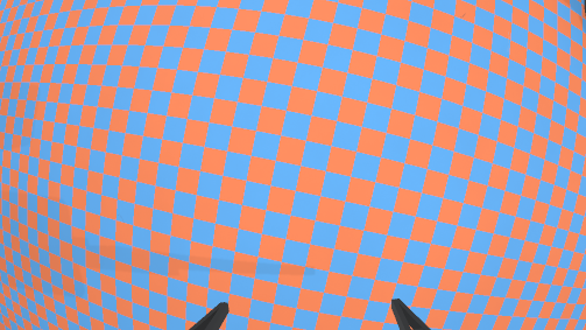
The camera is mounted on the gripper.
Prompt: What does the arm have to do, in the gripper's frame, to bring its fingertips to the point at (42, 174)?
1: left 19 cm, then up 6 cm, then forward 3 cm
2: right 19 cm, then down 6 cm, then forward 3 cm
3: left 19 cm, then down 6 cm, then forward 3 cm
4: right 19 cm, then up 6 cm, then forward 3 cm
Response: 1

